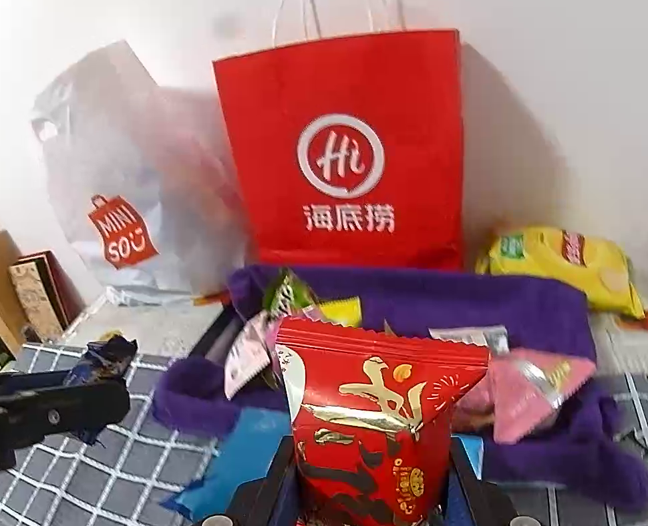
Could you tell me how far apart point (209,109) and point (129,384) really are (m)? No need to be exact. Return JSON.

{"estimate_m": 0.34}

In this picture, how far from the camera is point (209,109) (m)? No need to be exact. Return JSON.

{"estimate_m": 0.49}

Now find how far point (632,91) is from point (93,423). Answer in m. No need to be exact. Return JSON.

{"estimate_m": 0.54}

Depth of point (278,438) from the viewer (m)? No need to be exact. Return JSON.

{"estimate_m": 0.22}

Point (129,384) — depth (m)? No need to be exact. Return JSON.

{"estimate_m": 0.37}

